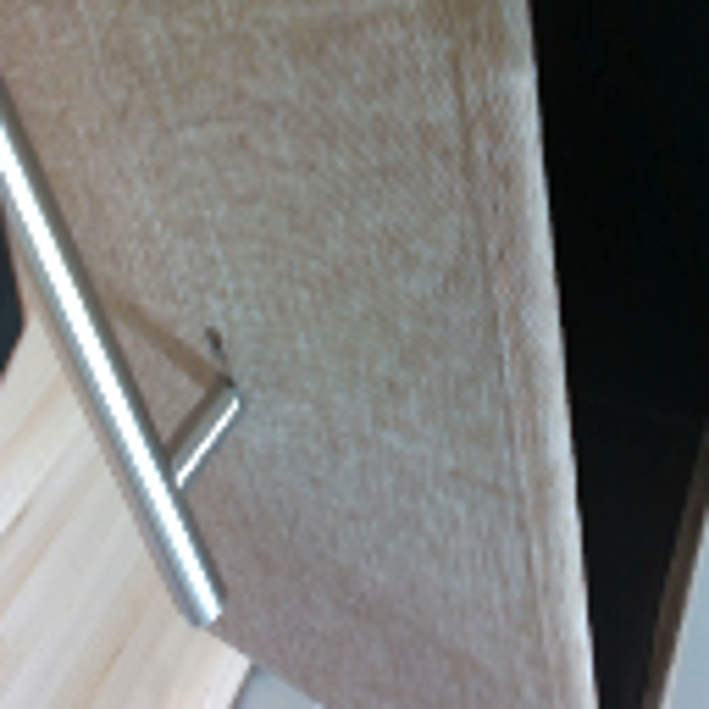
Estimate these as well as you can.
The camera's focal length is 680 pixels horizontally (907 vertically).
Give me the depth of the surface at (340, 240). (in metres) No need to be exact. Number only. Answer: 0.14
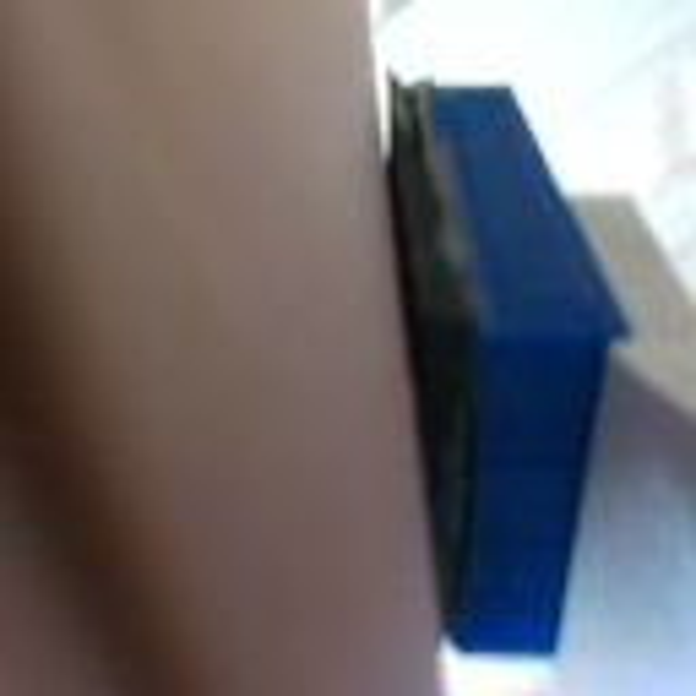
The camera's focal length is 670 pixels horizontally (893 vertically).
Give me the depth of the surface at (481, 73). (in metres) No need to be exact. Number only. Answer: 0.28
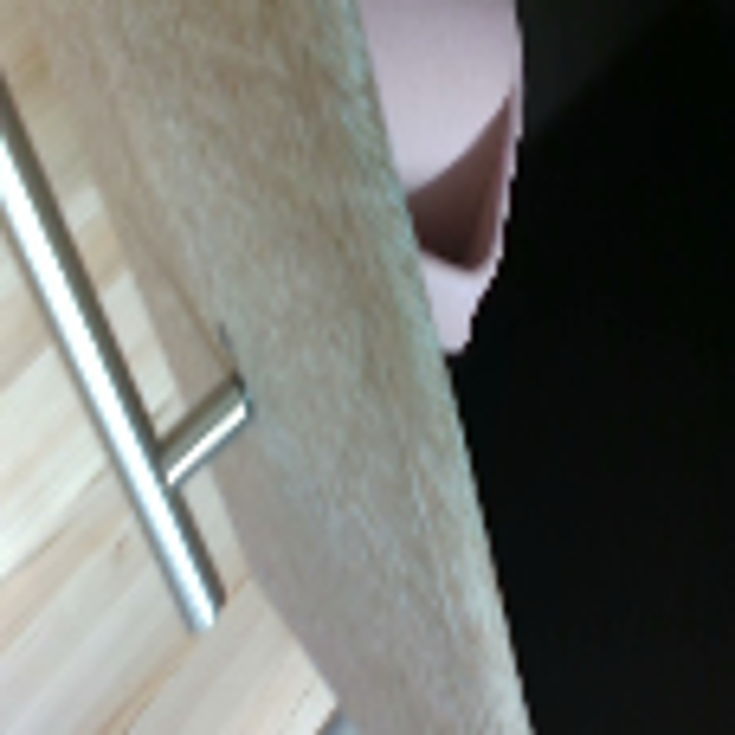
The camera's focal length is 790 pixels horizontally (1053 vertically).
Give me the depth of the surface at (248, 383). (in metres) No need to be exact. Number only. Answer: 0.20
